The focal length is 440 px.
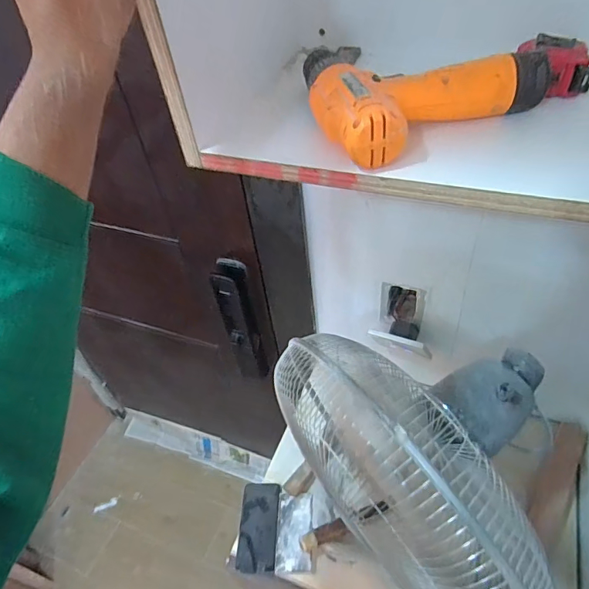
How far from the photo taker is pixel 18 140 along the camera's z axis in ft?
0.828

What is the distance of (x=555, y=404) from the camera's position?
82.4 centimetres

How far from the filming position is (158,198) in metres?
0.978

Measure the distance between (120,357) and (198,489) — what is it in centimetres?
66.2

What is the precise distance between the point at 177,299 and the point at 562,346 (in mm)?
1009

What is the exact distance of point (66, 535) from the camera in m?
1.882

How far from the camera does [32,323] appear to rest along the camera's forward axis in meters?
0.271

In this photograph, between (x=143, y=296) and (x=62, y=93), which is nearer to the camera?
(x=62, y=93)

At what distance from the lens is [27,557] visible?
71.05 inches

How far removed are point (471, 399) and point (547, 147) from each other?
32.3 centimetres

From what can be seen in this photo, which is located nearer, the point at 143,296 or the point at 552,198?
the point at 552,198

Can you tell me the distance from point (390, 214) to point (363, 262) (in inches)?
5.48

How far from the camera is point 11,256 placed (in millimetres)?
254

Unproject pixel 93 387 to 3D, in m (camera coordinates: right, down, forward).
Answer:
(-0.886, 0.408, 1.961)

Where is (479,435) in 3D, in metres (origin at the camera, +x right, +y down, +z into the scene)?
(0.231, 0.176, 0.550)

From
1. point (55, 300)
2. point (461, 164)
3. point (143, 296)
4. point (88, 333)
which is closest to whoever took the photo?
point (55, 300)

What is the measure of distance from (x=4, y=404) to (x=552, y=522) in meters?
0.913

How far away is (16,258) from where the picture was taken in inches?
10.07

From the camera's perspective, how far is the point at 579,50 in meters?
0.410

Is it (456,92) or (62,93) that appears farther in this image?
(456,92)

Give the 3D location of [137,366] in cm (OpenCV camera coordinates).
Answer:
(-64.8, 29.6, 183.2)

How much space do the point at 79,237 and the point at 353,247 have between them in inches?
23.59

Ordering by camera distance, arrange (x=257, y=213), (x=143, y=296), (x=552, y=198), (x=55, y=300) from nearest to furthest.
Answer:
(x=55, y=300), (x=552, y=198), (x=257, y=213), (x=143, y=296)
